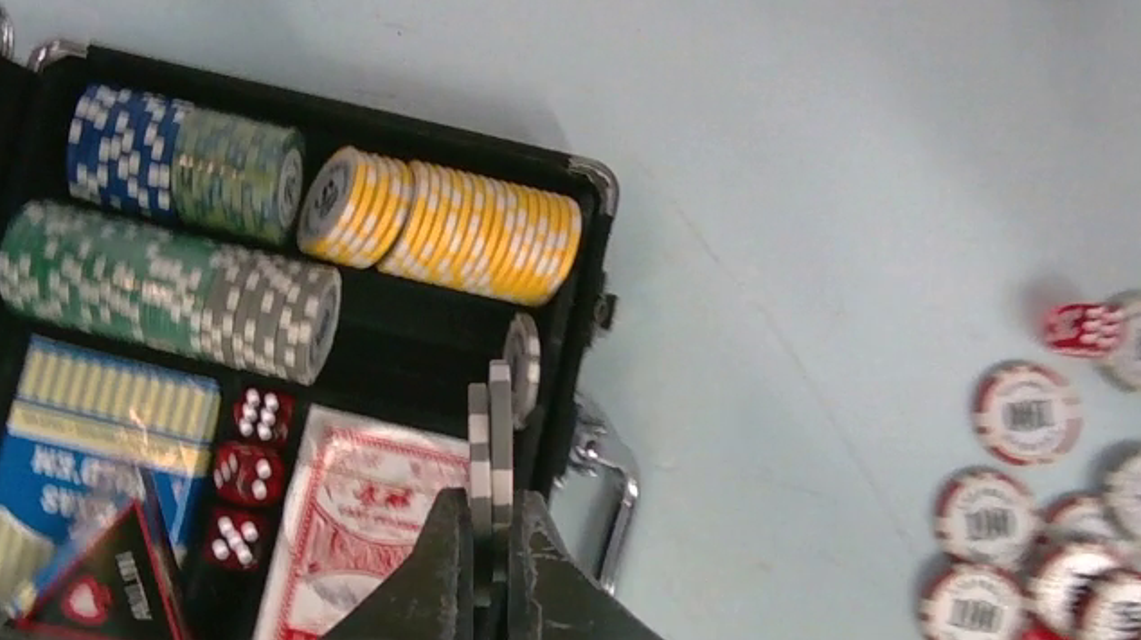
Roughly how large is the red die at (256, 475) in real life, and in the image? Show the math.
Actual size ~ 2.4 cm
Edges: (213, 469), (282, 479)
Apparent size = sqrt((282 - 213)**2 + (479 - 469)**2) = 70 px
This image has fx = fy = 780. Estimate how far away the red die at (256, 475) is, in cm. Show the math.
Depth = focal length * actual size / apparent size = 780 * 2.4 / 70 = 26.7 cm
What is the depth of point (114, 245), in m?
0.246
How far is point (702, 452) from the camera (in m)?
0.297
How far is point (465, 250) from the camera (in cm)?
25.5
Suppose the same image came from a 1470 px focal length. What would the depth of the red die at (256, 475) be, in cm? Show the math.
Depth = focal length * actual size / apparent size = 1470 * 2.4 / 70 = 50.4 cm
